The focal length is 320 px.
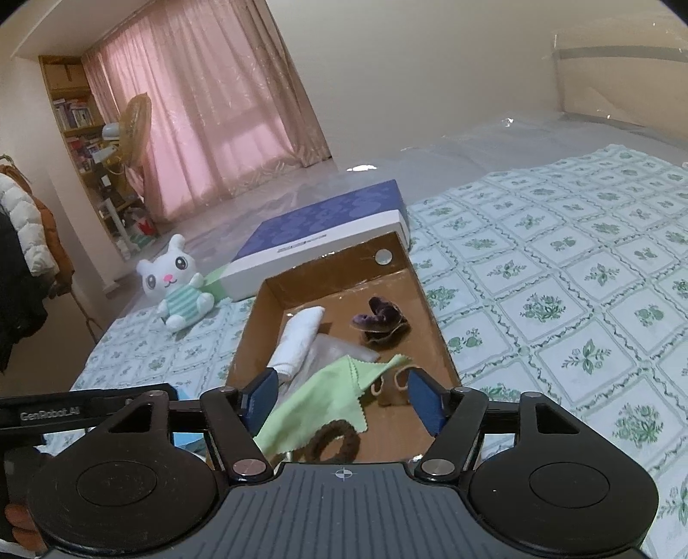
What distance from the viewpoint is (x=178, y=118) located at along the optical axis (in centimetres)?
172.8

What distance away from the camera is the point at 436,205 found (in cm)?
63.1

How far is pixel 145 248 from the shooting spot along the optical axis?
174.9cm

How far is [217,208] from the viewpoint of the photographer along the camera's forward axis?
190.8 cm

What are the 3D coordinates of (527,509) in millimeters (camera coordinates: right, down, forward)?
(32, 37, 40)

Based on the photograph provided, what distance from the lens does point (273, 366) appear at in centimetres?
34.6

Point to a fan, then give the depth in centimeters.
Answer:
(133,125), 128.4 centimeters

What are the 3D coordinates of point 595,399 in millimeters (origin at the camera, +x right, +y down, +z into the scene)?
(212, 86, 199)

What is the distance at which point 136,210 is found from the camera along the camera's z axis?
1.900 metres

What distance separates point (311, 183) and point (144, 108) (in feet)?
3.660

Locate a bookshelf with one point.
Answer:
[72,108]

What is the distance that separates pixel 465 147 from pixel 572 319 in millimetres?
892

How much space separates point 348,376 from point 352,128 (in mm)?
1200

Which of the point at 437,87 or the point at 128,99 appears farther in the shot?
the point at 128,99

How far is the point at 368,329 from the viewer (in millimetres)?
342

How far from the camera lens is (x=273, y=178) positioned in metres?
2.008

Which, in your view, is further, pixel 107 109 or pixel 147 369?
pixel 107 109

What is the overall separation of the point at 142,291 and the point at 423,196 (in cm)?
92.9

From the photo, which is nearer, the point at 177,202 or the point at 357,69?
the point at 357,69
